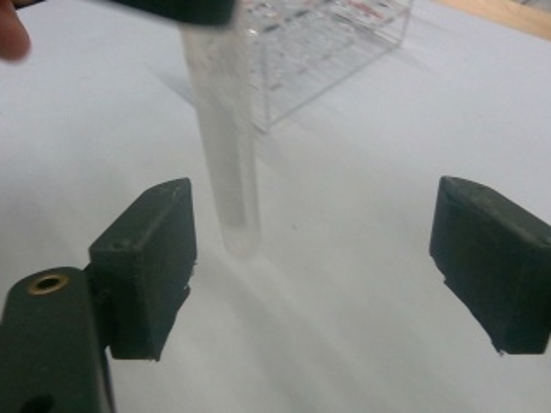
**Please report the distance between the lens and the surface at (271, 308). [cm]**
17.6 cm

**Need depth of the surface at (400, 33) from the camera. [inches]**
12.6 in

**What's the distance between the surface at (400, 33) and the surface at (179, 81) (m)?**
0.191 m

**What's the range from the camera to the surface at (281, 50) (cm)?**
22.9 cm

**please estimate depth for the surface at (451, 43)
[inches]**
12.1 in

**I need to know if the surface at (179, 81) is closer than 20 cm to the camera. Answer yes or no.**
no

